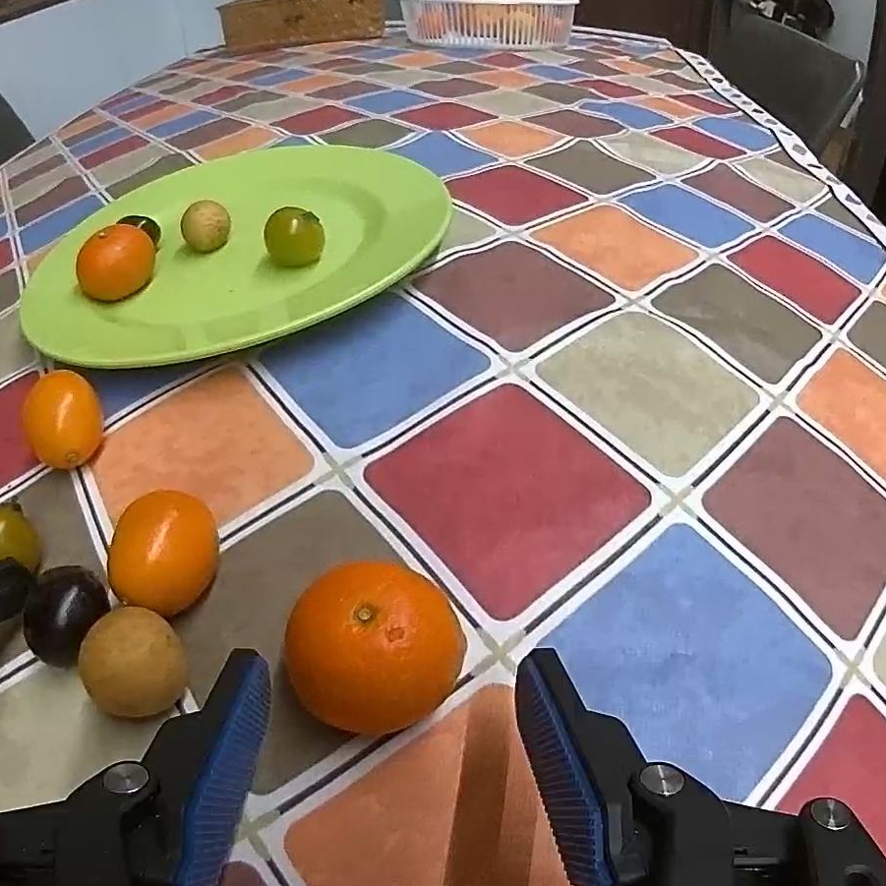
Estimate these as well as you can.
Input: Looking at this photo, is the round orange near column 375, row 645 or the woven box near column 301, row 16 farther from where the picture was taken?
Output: the woven box
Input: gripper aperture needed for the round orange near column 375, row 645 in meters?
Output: ~0.039 meters
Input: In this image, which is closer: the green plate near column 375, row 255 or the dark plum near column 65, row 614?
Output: the dark plum
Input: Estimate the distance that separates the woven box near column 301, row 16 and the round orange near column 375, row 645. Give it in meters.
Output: ~0.990 meters
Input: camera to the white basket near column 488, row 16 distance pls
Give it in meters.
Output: ~0.594 meters
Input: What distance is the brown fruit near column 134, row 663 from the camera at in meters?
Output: ~0.129 meters
